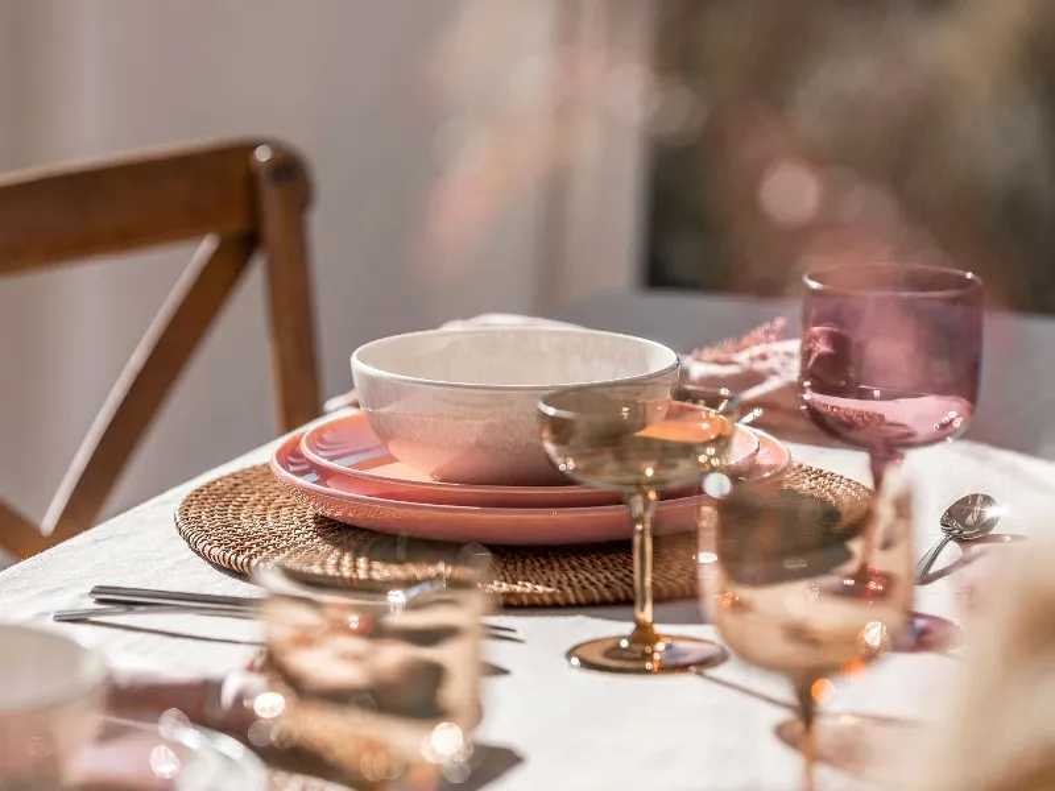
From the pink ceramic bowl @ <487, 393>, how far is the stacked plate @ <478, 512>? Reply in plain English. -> Roughly 7.2 cm in a straight line.
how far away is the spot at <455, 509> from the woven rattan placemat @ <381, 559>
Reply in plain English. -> ~5.1 cm
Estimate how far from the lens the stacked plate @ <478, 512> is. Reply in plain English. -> It's about 117.0 cm away.
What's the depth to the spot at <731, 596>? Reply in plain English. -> 95.9 cm.
